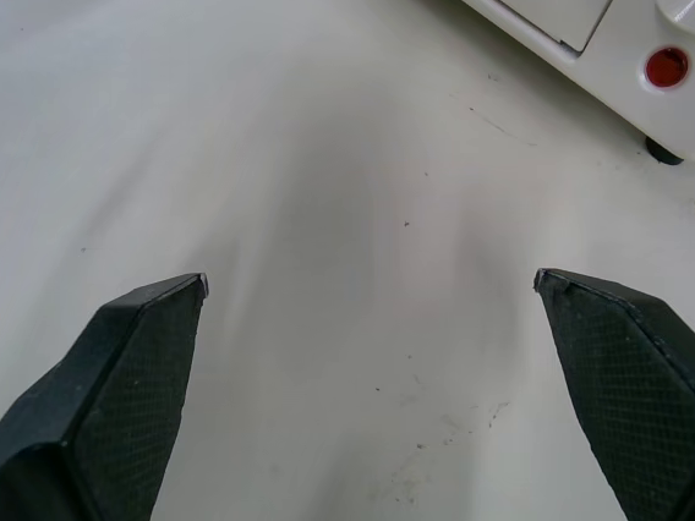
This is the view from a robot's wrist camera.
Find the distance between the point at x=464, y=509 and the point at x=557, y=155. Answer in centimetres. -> Straight line: 12cm.
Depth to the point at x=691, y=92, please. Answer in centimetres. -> The point at x=691, y=92 sits about 14cm away.
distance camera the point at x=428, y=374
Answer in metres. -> Maybe 0.13m.
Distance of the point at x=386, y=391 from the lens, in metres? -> I'd estimate 0.12m.
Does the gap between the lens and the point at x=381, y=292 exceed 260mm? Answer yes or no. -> no
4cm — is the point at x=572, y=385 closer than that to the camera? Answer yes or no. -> no
